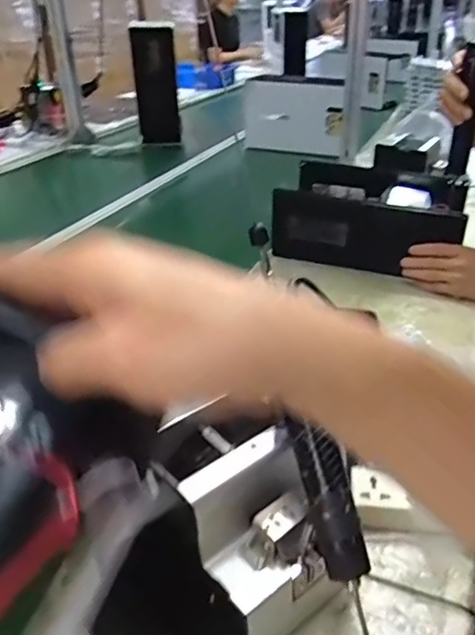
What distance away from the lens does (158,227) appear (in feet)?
6.33

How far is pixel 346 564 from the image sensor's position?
0.40 meters

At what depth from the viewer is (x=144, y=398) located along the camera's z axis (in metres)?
0.21

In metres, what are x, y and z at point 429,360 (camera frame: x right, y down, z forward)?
(0.078, 0.017, 0.224)

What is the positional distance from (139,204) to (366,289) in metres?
1.12

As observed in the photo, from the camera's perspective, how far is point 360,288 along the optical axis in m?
0.96

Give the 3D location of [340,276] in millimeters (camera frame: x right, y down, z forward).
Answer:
(183, -73, 993)

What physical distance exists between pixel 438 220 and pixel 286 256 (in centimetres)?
28.6

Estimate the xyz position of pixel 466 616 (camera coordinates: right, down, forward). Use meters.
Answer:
(0.193, 0.252, 0.463)

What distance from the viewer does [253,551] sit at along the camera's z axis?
0.44m

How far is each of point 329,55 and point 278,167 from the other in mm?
1247

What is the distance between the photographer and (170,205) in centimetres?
189.0

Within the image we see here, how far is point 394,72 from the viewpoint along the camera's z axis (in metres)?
2.38

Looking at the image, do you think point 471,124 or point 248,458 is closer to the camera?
point 248,458

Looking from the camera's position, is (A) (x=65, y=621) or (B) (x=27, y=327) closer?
(B) (x=27, y=327)

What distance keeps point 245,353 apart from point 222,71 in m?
2.80

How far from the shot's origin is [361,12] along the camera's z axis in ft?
4.23

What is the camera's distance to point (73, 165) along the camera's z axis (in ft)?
5.99

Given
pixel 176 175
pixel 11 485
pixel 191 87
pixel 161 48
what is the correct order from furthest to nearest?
pixel 191 87
pixel 176 175
pixel 161 48
pixel 11 485

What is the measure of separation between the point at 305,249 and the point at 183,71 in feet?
6.00

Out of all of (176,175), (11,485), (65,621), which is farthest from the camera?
(176,175)

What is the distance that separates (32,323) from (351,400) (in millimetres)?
145

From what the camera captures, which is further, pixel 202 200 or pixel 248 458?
pixel 202 200
